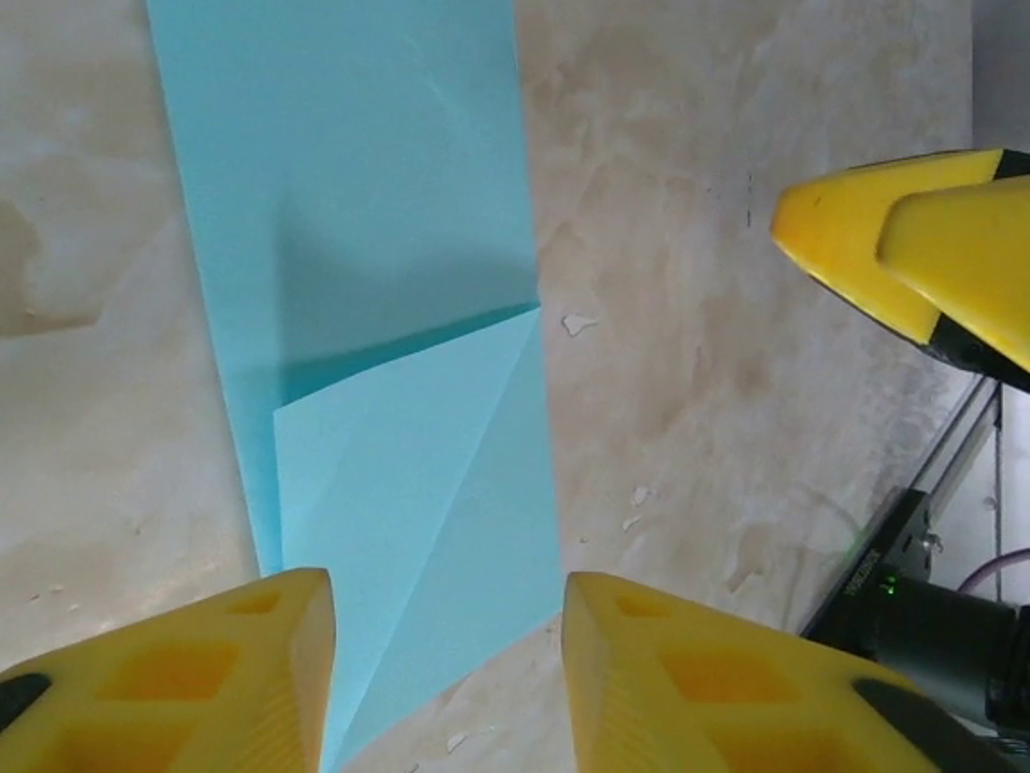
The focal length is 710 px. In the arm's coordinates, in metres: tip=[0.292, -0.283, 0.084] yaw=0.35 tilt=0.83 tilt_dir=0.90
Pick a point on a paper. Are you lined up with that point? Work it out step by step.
Paper: pixel (337, 45)
Where the gripper would land if it went straight down: (217, 497)
Offset right in the image ~ 0.026 m
Offset up in the image ~ 0.096 m
Image right, in the arm's axes = (cos(yaw), sin(yaw)) = (cos(0.35), sin(0.35)) = (0.939, 0.343)
Image up, in the arm's axes = (-sin(yaw), cos(yaw)) = (-0.343, 0.939)
Move = offset right * image right + offset up * image up = 0.026 * (0.939, 0.343) + 0.096 * (-0.343, 0.939) = (-0.009, 0.099) m
Target = tip + move = (0.292, -0.283) + (-0.009, 0.099) = (0.283, -0.184) m
Distance to move = sqrt((-0.009)**2 + 0.099**2) = 0.099 m
Lined up (within 0.02 m)? 0.099 >= 0.02, so no
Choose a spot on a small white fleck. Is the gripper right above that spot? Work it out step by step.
Small white fleck: pixel (576, 322)
Where the gripper would land if it went straight down: (217, 497)
Offset right in the image ~ 0.114 m
Offset up in the image ~ 0.034 m
Image right, in the arm's axes = (cos(yaw), sin(yaw)) = (cos(0.35), sin(0.35)) = (0.939, 0.343)
Image up, in the arm's axes = (-sin(yaw), cos(yaw)) = (-0.343, 0.939)
Move = offset right * image right + offset up * image up = 0.114 * (0.939, 0.343) + 0.034 * (-0.343, 0.939) = (0.095, 0.071) m
Target = tip + move = (0.292, -0.283) + (0.095, 0.071) = (0.387, -0.212) m
Distance to move = sqrt(0.095**2 + 0.071**2) = 0.119 m
Lined up (within 0.02 m)? 0.119 >= 0.02, so no
